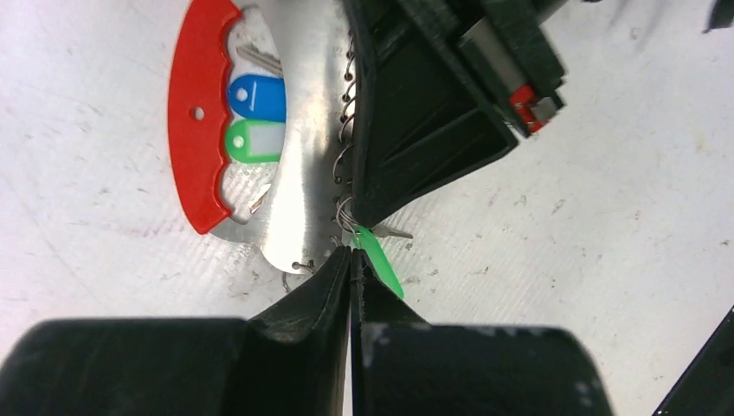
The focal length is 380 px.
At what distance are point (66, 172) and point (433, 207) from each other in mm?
186

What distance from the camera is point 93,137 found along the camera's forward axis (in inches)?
7.02

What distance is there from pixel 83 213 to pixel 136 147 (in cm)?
4.3

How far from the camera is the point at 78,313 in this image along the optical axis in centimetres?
19.3

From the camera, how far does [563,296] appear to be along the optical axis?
0.233 m

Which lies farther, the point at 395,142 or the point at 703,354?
the point at 703,354

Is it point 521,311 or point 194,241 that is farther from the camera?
point 521,311

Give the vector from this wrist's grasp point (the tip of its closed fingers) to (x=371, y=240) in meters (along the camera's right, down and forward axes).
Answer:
(0.009, -0.002, 0.046)

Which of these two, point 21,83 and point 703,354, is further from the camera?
point 703,354

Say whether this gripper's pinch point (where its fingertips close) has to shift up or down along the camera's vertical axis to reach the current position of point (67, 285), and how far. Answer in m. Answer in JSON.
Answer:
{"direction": "down", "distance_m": 0.020}

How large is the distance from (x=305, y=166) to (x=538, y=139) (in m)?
0.131

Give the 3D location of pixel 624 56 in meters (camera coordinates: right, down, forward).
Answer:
(0.146, -0.087, 0.208)

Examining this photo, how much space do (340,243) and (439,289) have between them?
6.6cm

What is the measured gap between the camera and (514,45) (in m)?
0.117

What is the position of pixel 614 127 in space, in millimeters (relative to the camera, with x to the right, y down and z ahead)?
(145, -49, 215)

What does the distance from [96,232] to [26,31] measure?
95 mm

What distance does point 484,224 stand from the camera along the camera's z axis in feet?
0.708

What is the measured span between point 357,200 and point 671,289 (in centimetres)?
22.4

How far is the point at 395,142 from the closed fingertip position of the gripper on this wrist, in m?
0.049

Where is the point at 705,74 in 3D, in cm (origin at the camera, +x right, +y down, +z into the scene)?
(19.9, -8.1, 21.6)

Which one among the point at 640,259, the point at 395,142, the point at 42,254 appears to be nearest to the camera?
the point at 395,142

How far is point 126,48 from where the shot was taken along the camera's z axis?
173mm

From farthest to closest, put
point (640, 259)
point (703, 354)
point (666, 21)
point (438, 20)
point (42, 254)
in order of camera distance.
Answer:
1. point (703, 354)
2. point (640, 259)
3. point (666, 21)
4. point (42, 254)
5. point (438, 20)

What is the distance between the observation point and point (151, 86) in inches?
6.99

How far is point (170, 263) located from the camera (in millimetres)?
195

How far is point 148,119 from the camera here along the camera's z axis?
0.591 ft

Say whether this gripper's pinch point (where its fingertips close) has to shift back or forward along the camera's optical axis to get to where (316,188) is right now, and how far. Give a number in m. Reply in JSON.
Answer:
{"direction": "forward", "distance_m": 0.046}
